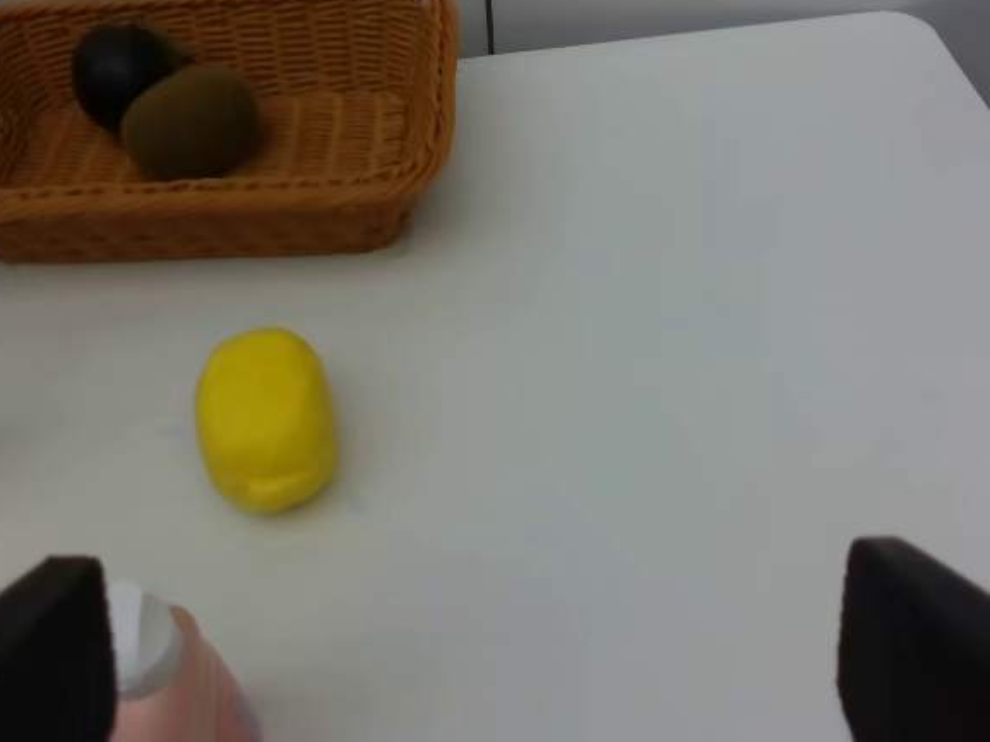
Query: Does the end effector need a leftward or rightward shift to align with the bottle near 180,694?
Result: Left.
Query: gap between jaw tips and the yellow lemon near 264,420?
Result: Approx. 29.9 cm.
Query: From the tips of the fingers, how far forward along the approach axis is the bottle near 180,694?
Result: Approx. 14.3 cm.
